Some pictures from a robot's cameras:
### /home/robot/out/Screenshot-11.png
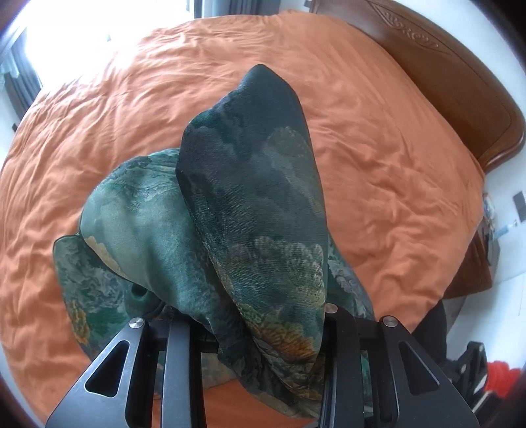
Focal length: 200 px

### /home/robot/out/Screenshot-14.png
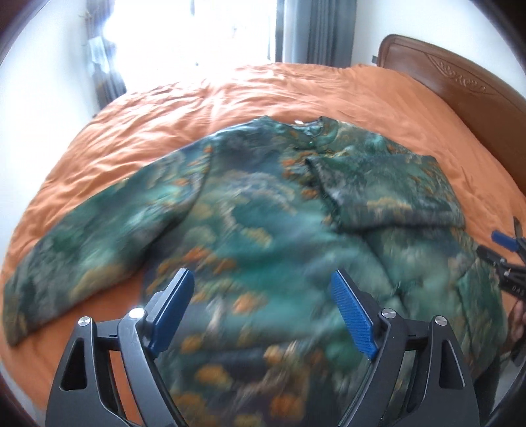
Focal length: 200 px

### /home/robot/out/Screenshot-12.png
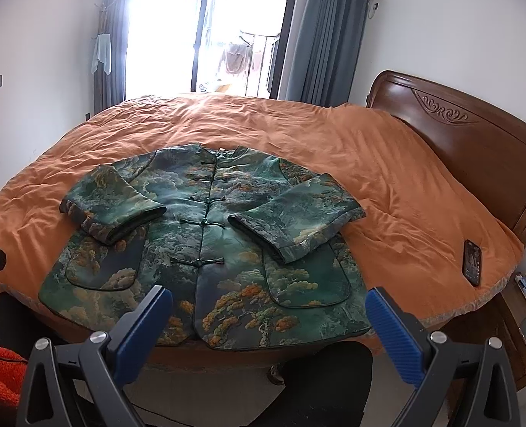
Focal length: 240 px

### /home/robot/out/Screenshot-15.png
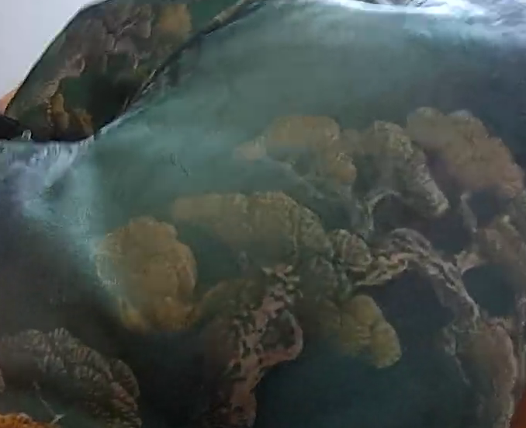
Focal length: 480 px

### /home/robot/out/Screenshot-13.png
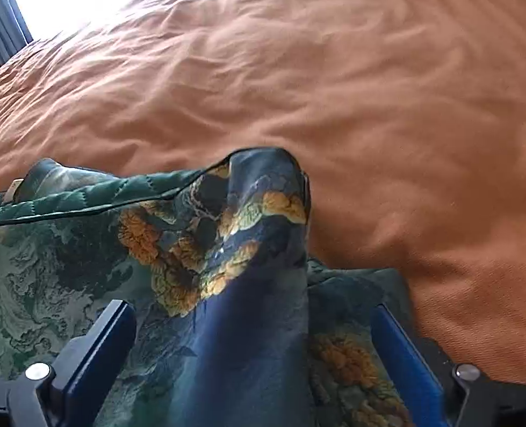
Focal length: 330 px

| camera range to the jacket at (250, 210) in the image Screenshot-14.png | 24.7 centimetres |
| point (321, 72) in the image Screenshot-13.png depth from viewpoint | 31.4 centimetres |
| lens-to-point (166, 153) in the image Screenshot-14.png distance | 36.9 centimetres |
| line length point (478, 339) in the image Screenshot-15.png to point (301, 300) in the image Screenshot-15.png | 4.2 centimetres |
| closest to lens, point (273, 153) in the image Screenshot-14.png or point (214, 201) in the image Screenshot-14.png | point (214, 201) in the image Screenshot-14.png |
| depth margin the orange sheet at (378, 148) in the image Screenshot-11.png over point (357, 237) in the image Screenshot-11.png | 11.3 centimetres |
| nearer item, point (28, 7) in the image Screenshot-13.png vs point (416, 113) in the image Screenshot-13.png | point (416, 113) in the image Screenshot-13.png |
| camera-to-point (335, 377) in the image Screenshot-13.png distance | 11.9 centimetres |
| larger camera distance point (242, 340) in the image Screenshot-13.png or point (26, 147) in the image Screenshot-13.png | point (26, 147) in the image Screenshot-13.png |
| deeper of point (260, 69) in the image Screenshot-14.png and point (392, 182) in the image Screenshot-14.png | point (260, 69) in the image Screenshot-14.png |
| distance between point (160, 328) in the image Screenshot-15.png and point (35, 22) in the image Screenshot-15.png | 165.2 centimetres |
